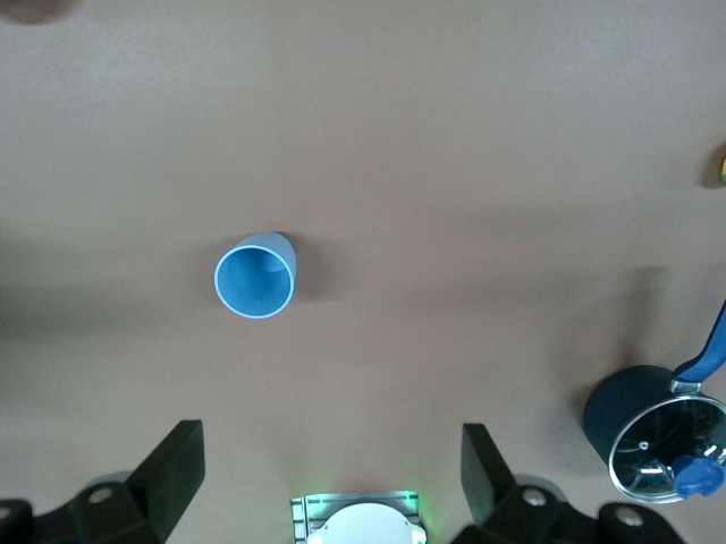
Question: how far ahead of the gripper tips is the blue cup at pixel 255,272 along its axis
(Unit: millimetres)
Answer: 367

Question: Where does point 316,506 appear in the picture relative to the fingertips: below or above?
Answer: below

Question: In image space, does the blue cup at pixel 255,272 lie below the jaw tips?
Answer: no

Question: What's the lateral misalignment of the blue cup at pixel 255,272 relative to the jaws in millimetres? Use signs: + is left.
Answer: 117

